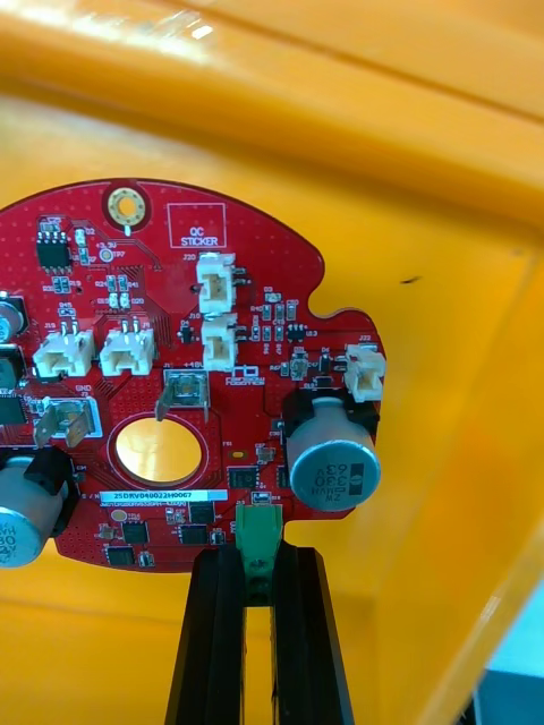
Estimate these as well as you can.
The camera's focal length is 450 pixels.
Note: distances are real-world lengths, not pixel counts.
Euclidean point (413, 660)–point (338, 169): 23.6 centimetres
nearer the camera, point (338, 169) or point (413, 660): point (338, 169)
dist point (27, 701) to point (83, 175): 25.2 centimetres
